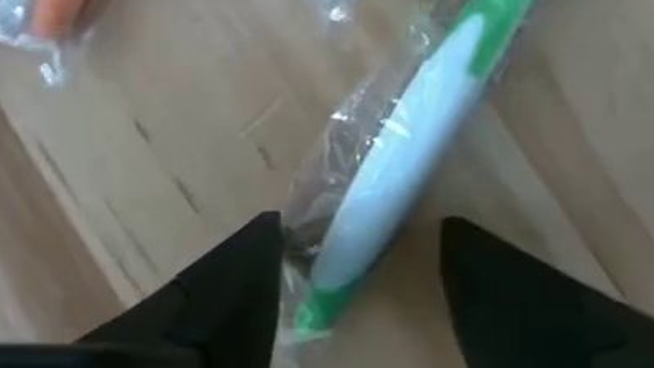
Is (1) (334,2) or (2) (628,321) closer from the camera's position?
(2) (628,321)

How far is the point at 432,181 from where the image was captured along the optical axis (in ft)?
0.355

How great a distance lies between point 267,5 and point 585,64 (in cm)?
6.6

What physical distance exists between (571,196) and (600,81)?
0.079 ft

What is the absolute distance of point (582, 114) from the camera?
0.107 metres

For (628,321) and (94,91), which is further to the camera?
(94,91)

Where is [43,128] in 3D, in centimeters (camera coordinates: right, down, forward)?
(-6.0, -1.2, 11.1)

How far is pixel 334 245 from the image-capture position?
105 millimetres

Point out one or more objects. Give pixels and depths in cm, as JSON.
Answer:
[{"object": "green-and-white toothbrush", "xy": [429, 133], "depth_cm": 10.2}]

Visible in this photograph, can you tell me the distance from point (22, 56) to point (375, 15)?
0.076 m

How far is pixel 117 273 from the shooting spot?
0.110m

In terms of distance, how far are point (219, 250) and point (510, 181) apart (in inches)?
2.34

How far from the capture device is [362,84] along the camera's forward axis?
0.109 metres

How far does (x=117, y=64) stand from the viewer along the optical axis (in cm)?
11.0

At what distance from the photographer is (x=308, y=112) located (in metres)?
0.109

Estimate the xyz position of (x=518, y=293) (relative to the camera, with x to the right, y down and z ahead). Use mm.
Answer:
(27, 15, 76)

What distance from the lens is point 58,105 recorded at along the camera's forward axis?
110mm
